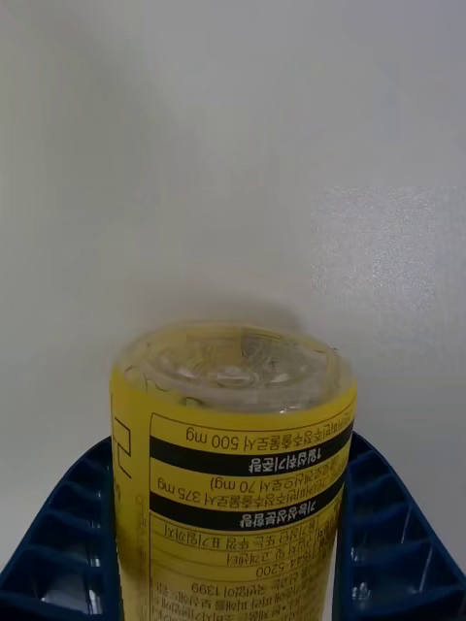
<question>Estimate the camera's range to point (166, 79).
A: 114 millimeters
B: 62 millimeters</question>
<answer>A</answer>
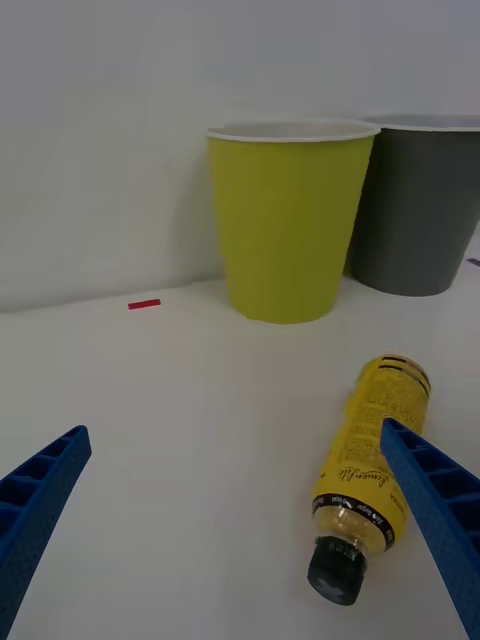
<question>Estimate the camera's range to point (197, 572).
A: 371 millimeters
B: 182 millimeters
C: 260 millimeters</question>
<answer>C</answer>
